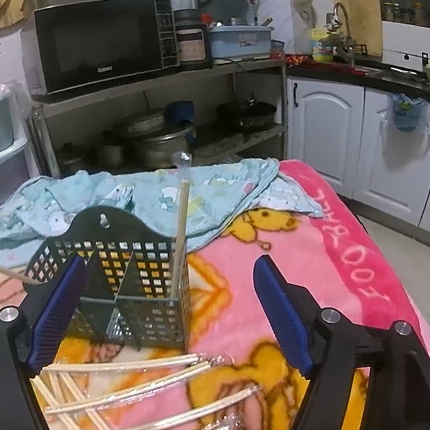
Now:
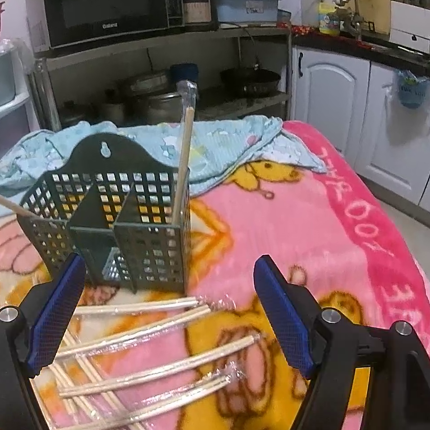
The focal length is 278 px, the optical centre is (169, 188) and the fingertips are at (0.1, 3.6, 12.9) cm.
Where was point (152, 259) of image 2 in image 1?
[152, 318]
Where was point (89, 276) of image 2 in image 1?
[93, 335]
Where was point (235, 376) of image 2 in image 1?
[234, 425]
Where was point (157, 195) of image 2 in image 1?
[156, 262]
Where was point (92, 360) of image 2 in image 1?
[101, 413]
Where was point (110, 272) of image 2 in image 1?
[113, 330]
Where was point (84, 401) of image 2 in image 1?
out of view
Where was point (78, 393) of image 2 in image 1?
out of view
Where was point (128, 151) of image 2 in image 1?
[127, 222]
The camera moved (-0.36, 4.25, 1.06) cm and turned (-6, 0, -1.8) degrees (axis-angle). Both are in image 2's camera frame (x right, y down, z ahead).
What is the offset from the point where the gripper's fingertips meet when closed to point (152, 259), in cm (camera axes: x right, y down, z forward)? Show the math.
Same point in image 1: (152, 318)
Lens distortion: too large to triangulate
Depth ≈ 26.6 cm
Right of the camera ≈ -1.7 cm
Down from the camera ≈ 7.0 cm
From the fingertips = (right, down, depth) − fingertips = (-1.7, 7.0, 26.6) − (0.1, 3.6, 12.9) = (-1.8, 3.4, 13.7) cm
Between the fingers? no
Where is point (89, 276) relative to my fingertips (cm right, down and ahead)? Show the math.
Same point in image 1: (93, 335)
Lens distortion: too large to triangulate
Depth ≈ 30.3 cm
Right of the camera ≈ -9.4 cm
Down from the camera ≈ 10.3 cm
From the fingertips = (right, down, depth) − fingertips = (-9.4, 10.3, 30.3) − (0.1, 3.6, 12.9) = (-9.5, 6.7, 17.4) cm
Between the fingers? no
